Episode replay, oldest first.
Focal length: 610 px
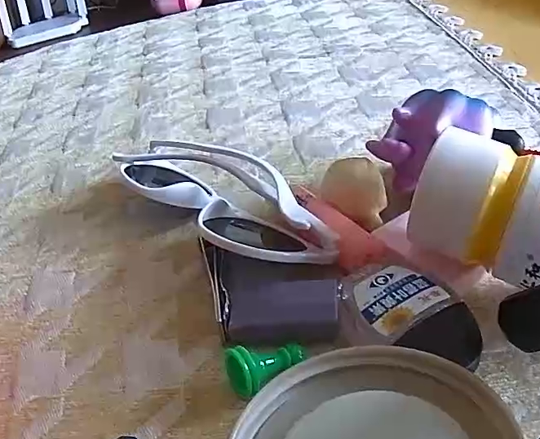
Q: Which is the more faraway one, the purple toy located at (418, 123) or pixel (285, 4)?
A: pixel (285, 4)
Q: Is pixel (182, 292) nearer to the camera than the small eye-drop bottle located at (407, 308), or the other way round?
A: the small eye-drop bottle located at (407, 308)
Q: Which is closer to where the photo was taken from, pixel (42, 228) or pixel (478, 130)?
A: pixel (478, 130)
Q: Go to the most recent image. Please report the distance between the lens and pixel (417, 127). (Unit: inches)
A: about 9.2 in
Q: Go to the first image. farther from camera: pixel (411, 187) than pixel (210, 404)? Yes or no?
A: yes
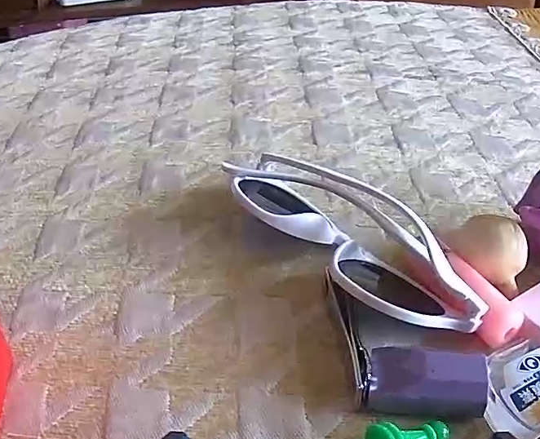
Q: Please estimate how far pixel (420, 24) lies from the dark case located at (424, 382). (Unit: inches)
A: about 14.4 in
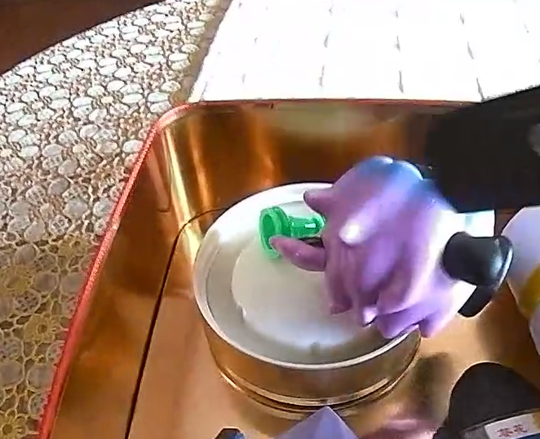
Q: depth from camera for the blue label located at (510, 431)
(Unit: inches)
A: about 5.7 in
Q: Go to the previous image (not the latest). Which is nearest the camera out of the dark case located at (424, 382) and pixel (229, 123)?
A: the dark case located at (424, 382)
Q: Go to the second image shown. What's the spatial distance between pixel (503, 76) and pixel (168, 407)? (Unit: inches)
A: about 12.7 in
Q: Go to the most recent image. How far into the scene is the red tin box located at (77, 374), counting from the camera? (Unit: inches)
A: about 5.7 in
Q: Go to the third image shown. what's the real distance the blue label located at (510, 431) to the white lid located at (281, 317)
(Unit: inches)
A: about 2.9 in
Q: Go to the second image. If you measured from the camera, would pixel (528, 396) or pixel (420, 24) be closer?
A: pixel (528, 396)
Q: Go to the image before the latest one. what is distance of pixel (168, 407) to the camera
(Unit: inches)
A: about 7.4 in
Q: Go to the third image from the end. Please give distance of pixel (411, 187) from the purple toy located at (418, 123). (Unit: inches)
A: about 1.0 in
